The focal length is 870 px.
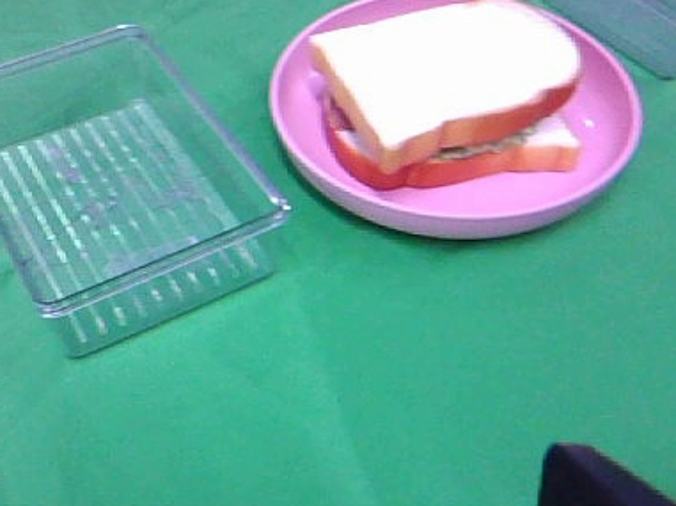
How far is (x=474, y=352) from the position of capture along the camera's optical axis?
0.439 meters

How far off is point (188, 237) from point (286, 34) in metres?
0.201

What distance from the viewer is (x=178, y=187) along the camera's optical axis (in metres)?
0.509

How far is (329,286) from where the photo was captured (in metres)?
0.463

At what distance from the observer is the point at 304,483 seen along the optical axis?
387mm

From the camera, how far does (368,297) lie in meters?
0.460

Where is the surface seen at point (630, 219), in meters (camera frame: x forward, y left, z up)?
(0.505, -0.161, 0.018)

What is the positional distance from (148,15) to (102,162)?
15.8cm

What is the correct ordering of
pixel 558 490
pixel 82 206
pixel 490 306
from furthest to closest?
pixel 82 206 → pixel 490 306 → pixel 558 490

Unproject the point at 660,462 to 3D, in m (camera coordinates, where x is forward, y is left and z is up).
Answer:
(0.404, -0.142, -0.093)

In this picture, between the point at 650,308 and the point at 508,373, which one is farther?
the point at 650,308

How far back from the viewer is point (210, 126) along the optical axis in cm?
48.2

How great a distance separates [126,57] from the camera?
54.1 centimetres

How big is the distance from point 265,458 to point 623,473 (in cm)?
30.1

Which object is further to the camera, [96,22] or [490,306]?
[96,22]

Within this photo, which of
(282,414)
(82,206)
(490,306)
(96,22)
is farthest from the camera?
(96,22)

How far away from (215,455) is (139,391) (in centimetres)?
5.2

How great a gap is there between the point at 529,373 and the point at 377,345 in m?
0.074

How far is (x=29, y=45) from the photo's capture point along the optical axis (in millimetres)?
601

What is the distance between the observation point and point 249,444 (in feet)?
1.307

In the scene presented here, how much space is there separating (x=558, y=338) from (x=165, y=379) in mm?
195

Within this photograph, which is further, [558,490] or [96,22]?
[96,22]

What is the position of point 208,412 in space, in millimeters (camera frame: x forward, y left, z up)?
(409, 61, -76)
